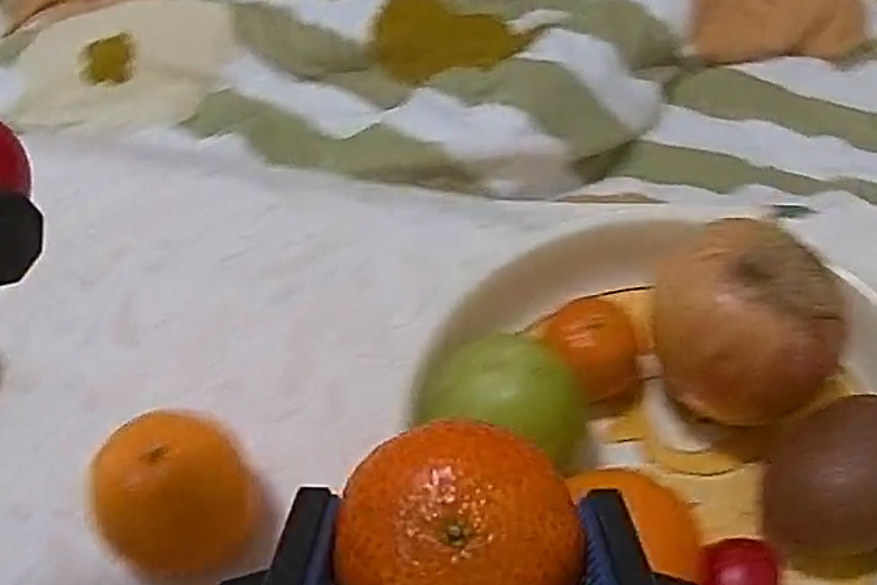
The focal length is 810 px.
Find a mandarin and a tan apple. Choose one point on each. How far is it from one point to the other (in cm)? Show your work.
Mandarin: pixel (460, 542), depth ≈ 9.7 cm
Tan apple: pixel (747, 321), depth ≈ 23.5 cm
Difference in the image plane ≈ 9.3 cm
Depth difference = 23.5 − 9.7 = 13.8 cm
Straight-line distance = √(difference in the image plane² + depth difference²) = √(9.3² + 13.8²) = 16.6 cm
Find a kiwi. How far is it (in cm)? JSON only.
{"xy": [851, 474], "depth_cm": 22.3}
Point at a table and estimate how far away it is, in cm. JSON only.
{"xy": [218, 259], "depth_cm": 36.0}
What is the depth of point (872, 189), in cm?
59.4
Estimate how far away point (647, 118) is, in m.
0.69
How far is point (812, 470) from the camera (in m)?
0.23
